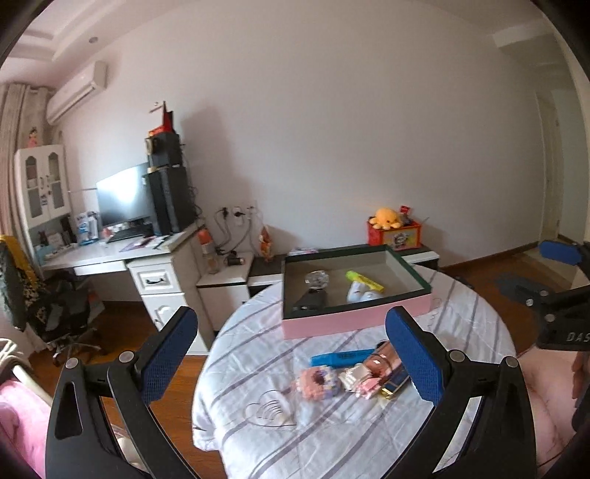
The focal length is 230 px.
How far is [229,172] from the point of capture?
1.361m

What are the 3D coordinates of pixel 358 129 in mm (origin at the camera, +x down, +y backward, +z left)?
(-725, -1290, -447)

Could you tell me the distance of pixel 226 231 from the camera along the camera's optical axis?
1466 mm

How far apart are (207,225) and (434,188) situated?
1.653 metres

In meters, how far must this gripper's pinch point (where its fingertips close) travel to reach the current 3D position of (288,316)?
0.244

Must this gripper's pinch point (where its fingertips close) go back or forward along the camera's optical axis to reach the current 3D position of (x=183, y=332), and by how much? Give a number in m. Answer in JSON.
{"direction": "back", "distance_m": 0.042}

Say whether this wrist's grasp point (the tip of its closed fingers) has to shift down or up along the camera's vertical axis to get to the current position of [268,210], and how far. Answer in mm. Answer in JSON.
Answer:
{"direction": "up", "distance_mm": 240}

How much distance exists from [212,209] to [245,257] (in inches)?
15.25

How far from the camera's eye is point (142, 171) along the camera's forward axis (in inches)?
46.41

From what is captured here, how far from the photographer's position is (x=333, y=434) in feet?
0.620

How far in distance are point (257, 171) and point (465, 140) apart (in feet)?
5.460

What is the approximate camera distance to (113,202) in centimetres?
122.4

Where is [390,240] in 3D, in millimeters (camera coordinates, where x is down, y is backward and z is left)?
(-14, -1305, -623)

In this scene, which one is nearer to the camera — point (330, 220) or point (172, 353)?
point (172, 353)

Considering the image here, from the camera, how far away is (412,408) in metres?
0.196

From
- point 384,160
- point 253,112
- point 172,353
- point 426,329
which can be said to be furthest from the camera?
point 384,160

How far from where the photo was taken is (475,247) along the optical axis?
1566 mm

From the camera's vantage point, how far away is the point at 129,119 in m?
1.198

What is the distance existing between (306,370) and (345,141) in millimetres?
1362

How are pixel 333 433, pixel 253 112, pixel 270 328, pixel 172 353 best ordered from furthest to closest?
pixel 253 112
pixel 270 328
pixel 333 433
pixel 172 353

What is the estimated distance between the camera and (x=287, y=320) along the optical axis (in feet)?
1.177

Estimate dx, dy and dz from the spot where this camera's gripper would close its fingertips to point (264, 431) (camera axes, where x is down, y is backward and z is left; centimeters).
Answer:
(19.5, -7.3, 2.9)

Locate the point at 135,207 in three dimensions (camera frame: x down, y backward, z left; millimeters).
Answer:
(-231, -1242, 1012)

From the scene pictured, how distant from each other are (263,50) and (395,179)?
4.153 feet

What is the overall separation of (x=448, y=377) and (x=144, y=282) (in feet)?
4.105

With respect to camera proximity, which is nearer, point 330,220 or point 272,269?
point 272,269

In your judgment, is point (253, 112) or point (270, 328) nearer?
point (270, 328)
